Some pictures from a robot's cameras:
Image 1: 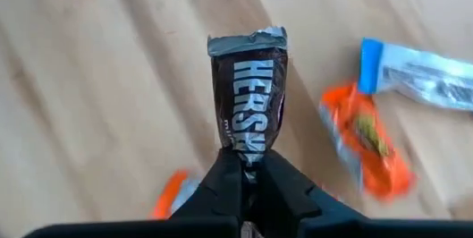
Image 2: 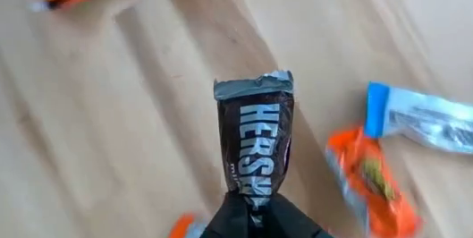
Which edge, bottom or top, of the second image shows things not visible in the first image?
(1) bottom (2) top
2
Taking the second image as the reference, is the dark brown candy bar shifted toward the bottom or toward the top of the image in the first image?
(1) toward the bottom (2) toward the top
2
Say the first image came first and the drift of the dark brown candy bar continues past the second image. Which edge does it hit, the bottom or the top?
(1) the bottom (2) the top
1
